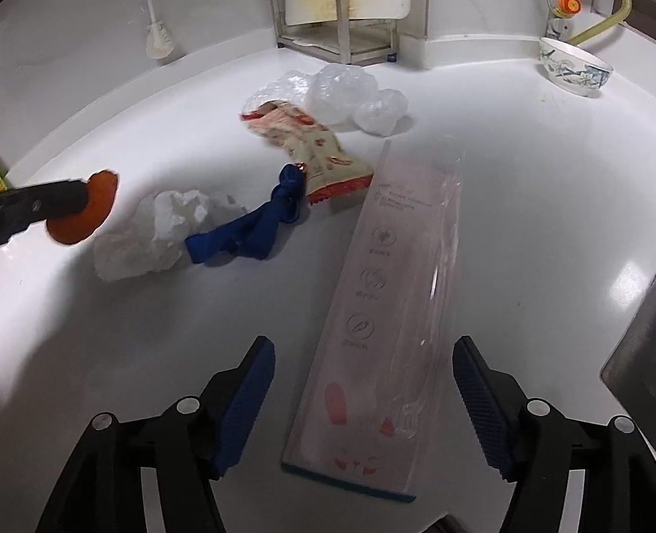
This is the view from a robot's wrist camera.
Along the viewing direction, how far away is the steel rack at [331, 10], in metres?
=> 0.29 metres
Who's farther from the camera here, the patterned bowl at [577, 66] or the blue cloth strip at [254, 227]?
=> the patterned bowl
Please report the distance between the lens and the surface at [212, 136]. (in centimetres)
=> 26 centimetres
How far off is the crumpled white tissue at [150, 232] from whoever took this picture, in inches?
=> 6 inches
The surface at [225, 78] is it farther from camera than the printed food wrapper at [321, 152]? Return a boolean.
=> true
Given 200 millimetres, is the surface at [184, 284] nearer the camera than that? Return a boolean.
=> true
